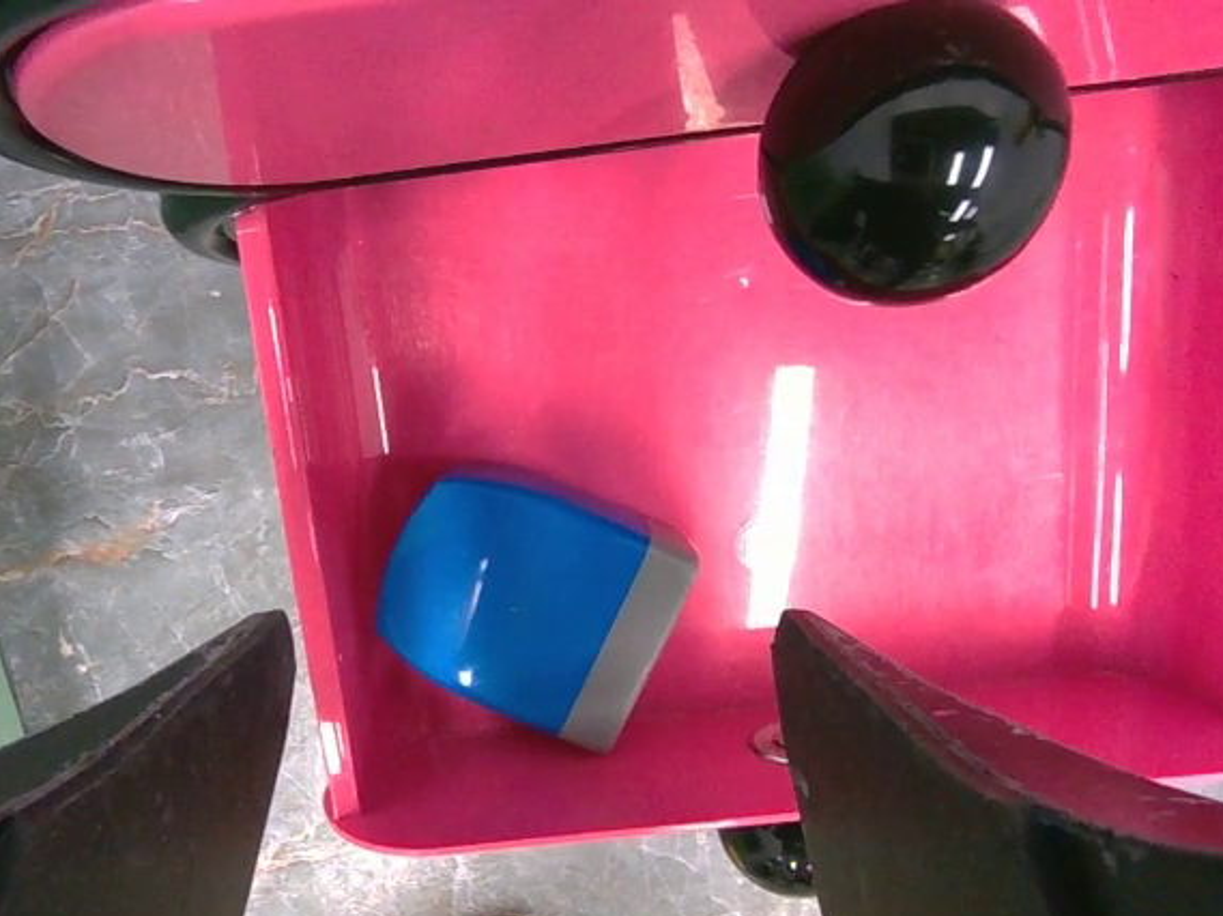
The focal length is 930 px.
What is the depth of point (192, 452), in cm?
25.3
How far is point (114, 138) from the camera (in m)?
0.099
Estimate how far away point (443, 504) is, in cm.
16.8
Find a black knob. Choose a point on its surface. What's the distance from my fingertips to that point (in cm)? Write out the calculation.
Where the fingertips would meet: pixel (533, 636), depth ≈ 14.9 cm
Black knob: pixel (914, 138), depth ≈ 8.7 cm
Forward = object depth - fingertip depth = 8.7 - 14.9 = -6.2 cm
Right of the fingertips ≈ 3.7 cm
Down from the fingertips ≈ -5.4 cm
Distance = sqrt(forward^2 + right^2 + down^2) = sqrt((-6.2)^2 + 3.7^2 + (-5.4)^2) = 9.0 cm
